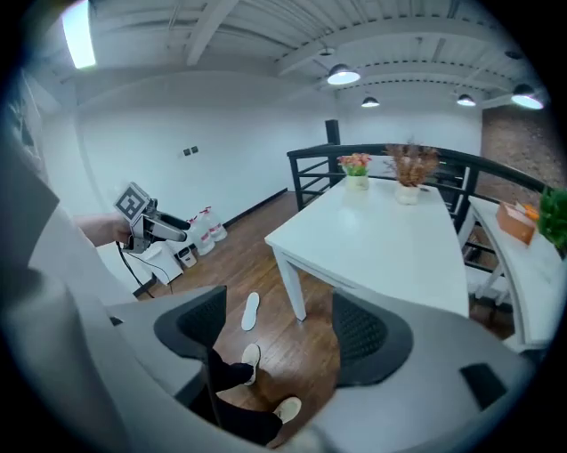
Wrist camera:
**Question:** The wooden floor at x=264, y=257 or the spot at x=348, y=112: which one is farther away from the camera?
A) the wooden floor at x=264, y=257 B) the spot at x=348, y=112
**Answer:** B

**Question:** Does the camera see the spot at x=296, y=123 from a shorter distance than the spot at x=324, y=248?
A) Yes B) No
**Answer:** B

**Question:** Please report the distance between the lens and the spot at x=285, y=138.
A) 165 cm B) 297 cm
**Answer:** B

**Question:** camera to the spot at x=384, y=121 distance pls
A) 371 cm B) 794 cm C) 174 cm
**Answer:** A

